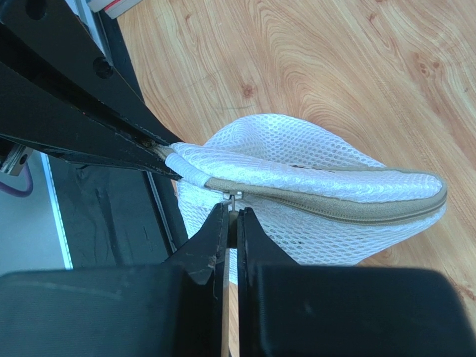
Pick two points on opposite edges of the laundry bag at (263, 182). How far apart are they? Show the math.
Actual size ≈ 13.2 cm
Edges: (164, 158), (433, 223)
Size in the image = √((433 - 164)² + (223 - 158)²) = 277 px
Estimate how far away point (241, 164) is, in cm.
14.7
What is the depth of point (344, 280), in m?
0.034
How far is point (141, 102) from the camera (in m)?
0.140
